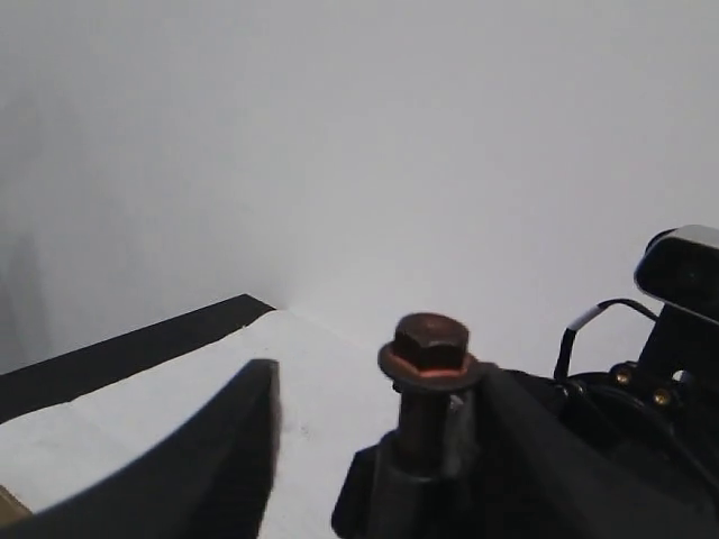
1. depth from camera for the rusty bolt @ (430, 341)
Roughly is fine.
about 10 centimetres
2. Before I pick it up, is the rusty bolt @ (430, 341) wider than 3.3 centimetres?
no
